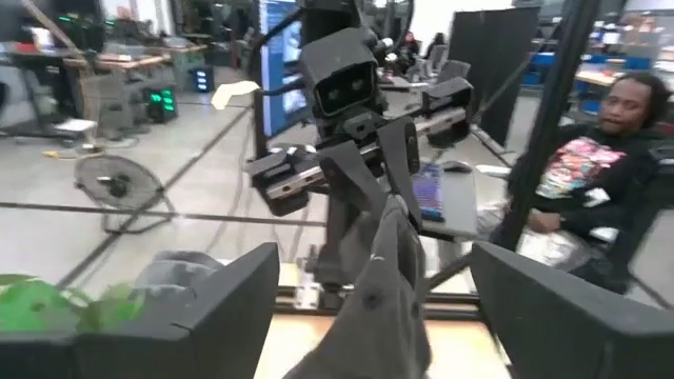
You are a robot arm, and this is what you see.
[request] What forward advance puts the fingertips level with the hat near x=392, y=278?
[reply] Measured along the approach axis, the fingertips are short of the hat near x=392, y=278 by 5.8 cm.
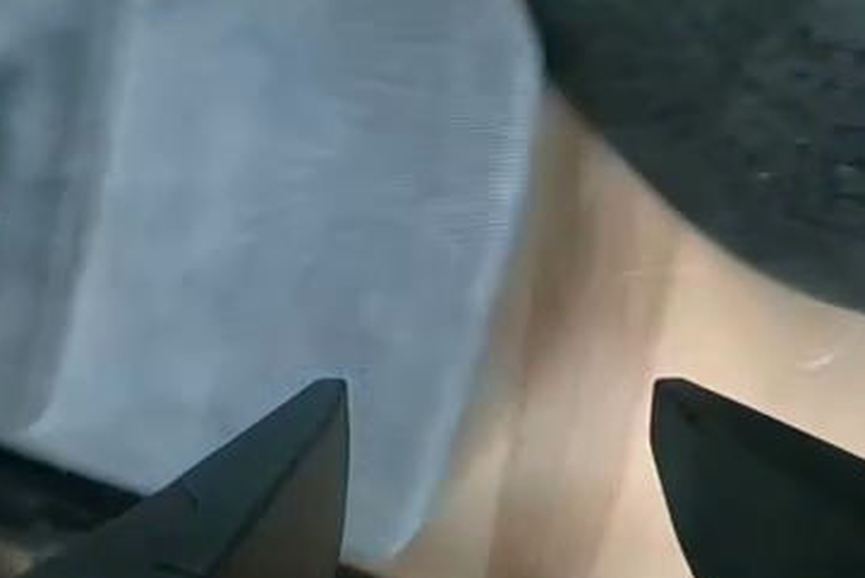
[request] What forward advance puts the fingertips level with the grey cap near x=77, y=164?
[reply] Measured along the approach axis, the fingertips are short of the grey cap near x=77, y=164 by 2.7 cm.
